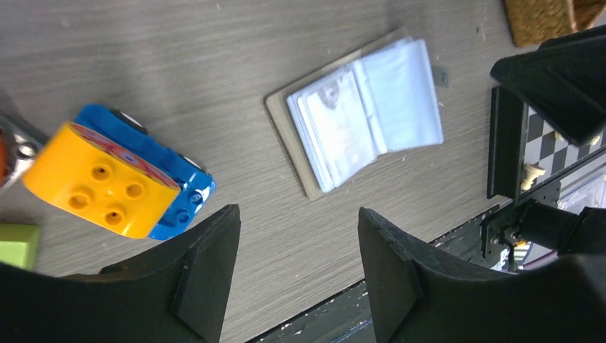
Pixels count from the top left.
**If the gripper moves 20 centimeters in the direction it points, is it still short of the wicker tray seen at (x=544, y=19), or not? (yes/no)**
yes

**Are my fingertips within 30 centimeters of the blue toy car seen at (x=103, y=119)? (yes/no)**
yes

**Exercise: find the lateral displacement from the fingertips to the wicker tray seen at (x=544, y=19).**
269 millimeters to the right to line up with the wicker tray seen at (x=544, y=19).

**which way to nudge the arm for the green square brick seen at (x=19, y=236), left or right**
Left!

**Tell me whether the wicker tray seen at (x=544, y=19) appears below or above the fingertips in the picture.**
The wicker tray seen at (x=544, y=19) appears above the fingertips in the picture.

